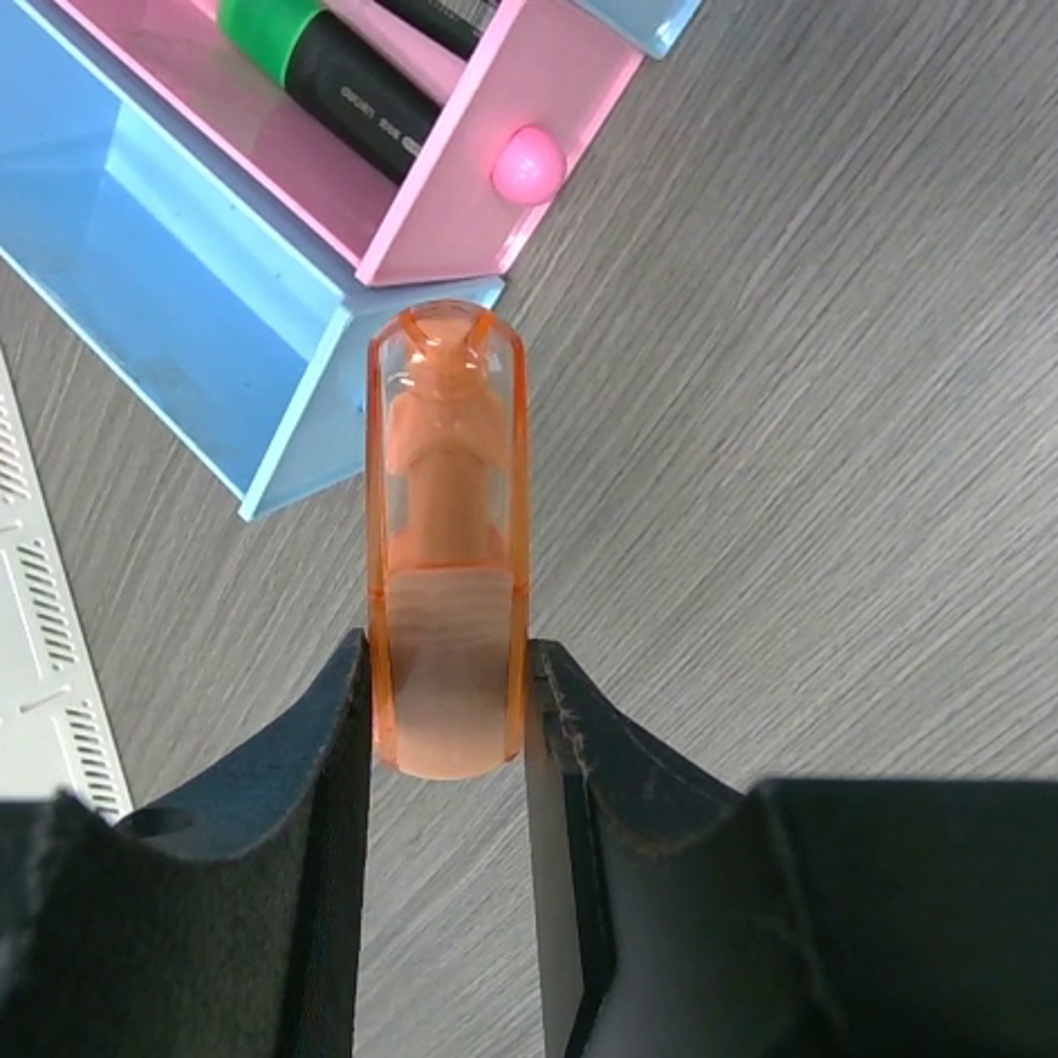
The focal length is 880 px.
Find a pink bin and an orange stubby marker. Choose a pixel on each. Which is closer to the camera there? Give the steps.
Pink bin: pixel (534, 90), depth: about 20.6 cm
Orange stubby marker: pixel (447, 539), depth: about 13.2 cm
Compare the depths: 13.2 < 20.6
Answer: orange stubby marker
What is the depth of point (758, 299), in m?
0.24
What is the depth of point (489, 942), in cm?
35.1
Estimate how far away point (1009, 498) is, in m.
0.23
